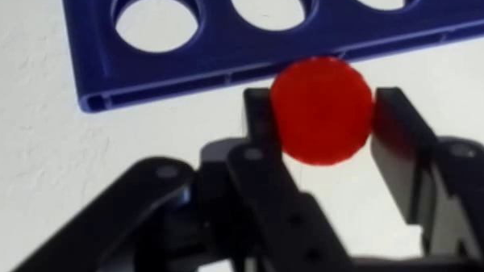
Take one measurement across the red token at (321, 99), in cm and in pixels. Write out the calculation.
Actual size ≈ 2.9 cm
Edges: (313, 57), (335, 163)
Size in the image = √((335 - 313)² + (163 - 57)²) = 108 px
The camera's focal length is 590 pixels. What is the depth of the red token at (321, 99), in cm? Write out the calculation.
Distance = focal length · actual size / size in the image = 590 · 2.9 / 108 = 15.8 cm
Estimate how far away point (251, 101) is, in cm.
15.3
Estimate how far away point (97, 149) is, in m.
0.29
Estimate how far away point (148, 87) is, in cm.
16.3
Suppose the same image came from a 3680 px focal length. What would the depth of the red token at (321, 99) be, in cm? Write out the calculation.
Distance = focal length · actual size / size in the image = 3680 · 2.9 / 108 = 98.8 cm
